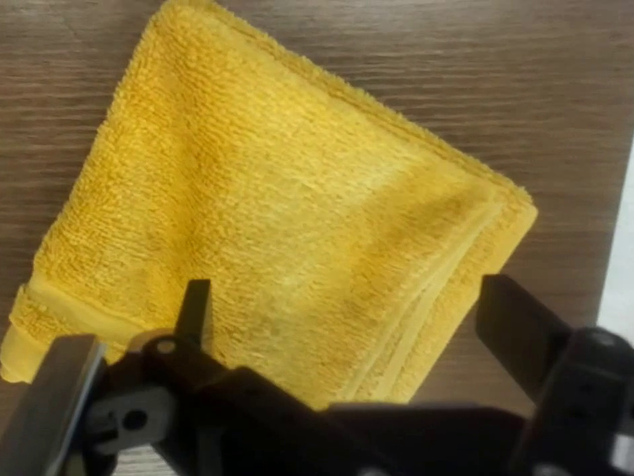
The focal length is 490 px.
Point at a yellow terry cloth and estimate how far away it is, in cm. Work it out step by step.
Pixel: (265, 186)
Edge pixels: (81, 174), (423, 377)
Size in pixels = √((423 − 81)² + (377 − 174)²) = 398 px
Physical size ≈ 17.2 cm
Distance from the camera = focal length × physical size ÷ size in pixels = 490 × 17.2 ÷ 398 = 21.2 cm
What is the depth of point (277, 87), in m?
0.185
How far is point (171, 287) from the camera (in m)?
0.207
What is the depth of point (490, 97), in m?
0.208
